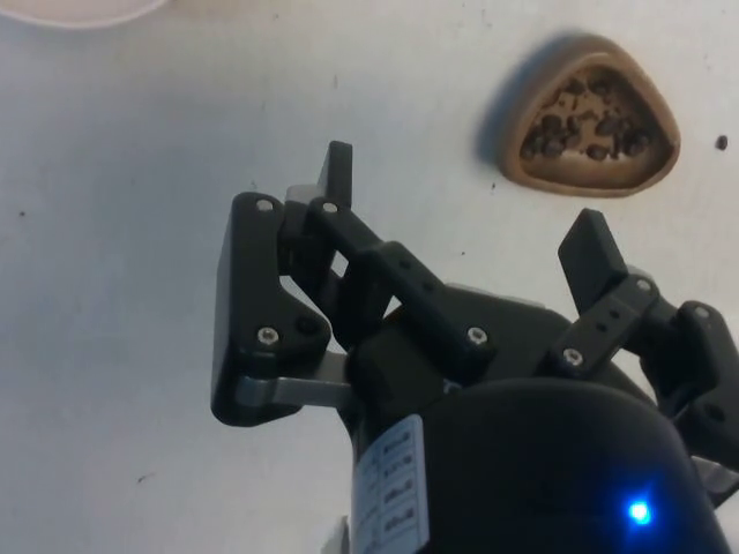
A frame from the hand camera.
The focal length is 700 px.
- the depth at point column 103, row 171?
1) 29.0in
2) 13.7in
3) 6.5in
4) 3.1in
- 2) 13.7in
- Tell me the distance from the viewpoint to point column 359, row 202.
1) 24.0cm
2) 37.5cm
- 2) 37.5cm
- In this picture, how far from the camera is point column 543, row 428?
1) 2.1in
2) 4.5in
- 2) 4.5in
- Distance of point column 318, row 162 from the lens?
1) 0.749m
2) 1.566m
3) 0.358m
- 3) 0.358m
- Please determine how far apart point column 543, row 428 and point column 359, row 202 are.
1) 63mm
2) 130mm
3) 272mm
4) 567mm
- 3) 272mm
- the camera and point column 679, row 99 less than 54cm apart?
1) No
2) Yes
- 2) Yes
